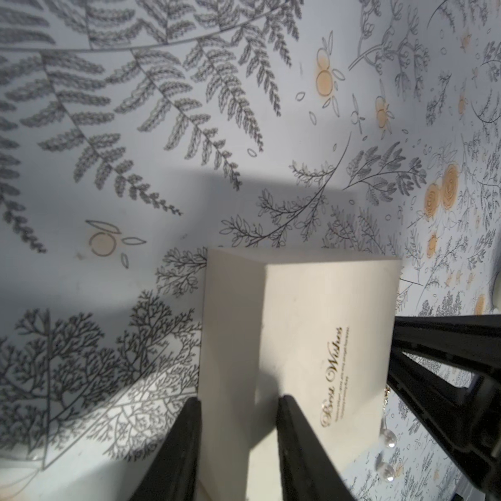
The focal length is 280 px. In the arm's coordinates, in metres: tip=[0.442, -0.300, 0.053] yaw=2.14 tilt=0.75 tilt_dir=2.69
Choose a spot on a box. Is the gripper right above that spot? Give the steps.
Box: pixel (299, 308)
Where the gripper would land: (233, 407)
Gap right in the picture ≈ 0.019 m
Gap up in the picture ≈ 0.032 m
Picture right, in the arm's axes = (cos(yaw), sin(yaw)) = (cos(2.14), sin(2.14)) = (-0.539, 0.842)
Picture up, in the arm's axes = (-sin(yaw), cos(yaw)) = (-0.842, -0.539)
Move = gap right × picture right + gap up × picture up = 0.019 × (-0.539, 0.842) + 0.032 × (-0.842, -0.539) = (-0.037, -0.001) m
Target = tip + move = (0.442, -0.300) + (-0.037, -0.001) = (0.405, -0.301) m
Length of the move = √((-0.037)² + (-0.001)²) = 0.037 m
Lined up (within 0.02 m)? 0.037 ≥ 0.02, so no
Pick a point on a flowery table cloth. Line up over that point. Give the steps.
Flowery table cloth: pixel (63, 141)
Where the gripper would land: (233, 407)
Gap right in the picture ≈ -0.041 m
Gap up in the picture ≈ 0.080 m
Picture right, in the arm's axes = (cos(yaw), sin(yaw)) = (cos(2.14), sin(2.14)) = (-0.539, 0.842)
Picture up, in the arm's axes = (-sin(yaw), cos(yaw)) = (-0.842, -0.539)
Move = gap right × picture right + gap up × picture up = -0.041 × (-0.539, 0.842) + 0.080 × (-0.842, -0.539) = (-0.045, -0.078) m
Target = tip + move = (0.442, -0.300) + (-0.045, -0.078) = (0.397, -0.378) m
Length of the move = √((-0.045)² + (-0.078)²) = 0.090 m
Lined up before the move (within 0.02 m)? 0.090 ≥ 0.02, so no
